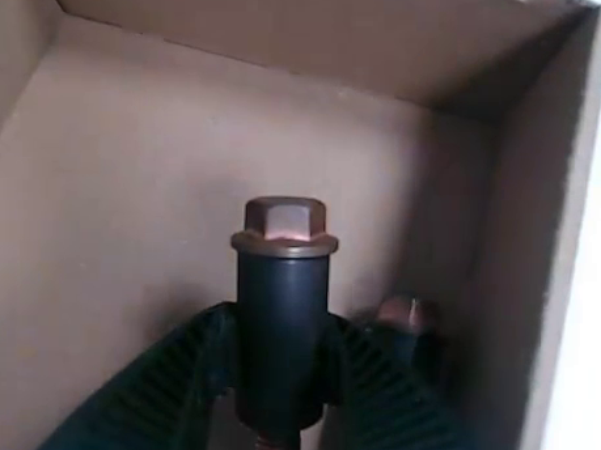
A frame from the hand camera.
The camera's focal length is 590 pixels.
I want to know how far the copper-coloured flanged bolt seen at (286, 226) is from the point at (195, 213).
Roughly 5.2 cm in a straight line.
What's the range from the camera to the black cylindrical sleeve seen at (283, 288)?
The black cylindrical sleeve seen at (283, 288) sits about 11.5 cm away.
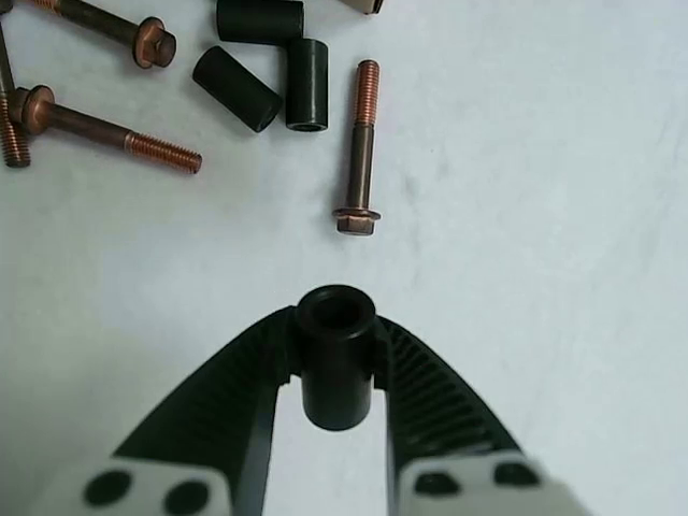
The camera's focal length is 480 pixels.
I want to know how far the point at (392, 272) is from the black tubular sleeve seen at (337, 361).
Roughly 10.2 cm in a straight line.
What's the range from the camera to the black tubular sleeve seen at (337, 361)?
The black tubular sleeve seen at (337, 361) sits about 11.6 cm away.
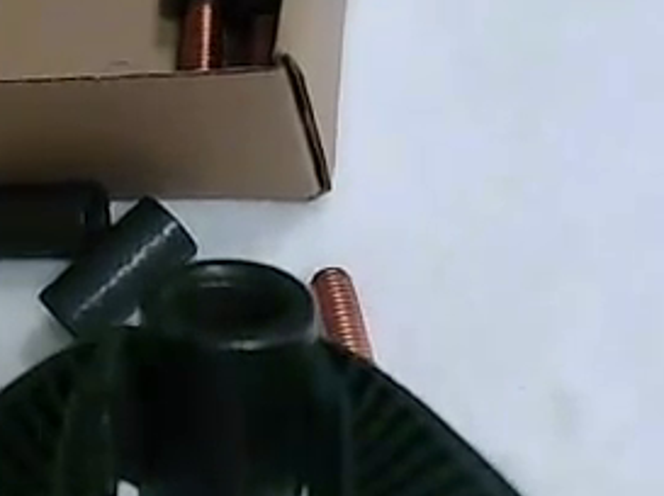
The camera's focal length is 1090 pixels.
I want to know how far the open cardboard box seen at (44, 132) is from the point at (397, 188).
Roughly 8.2 cm in a straight line.
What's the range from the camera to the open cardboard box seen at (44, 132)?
The open cardboard box seen at (44, 132) sits about 24.1 cm away.
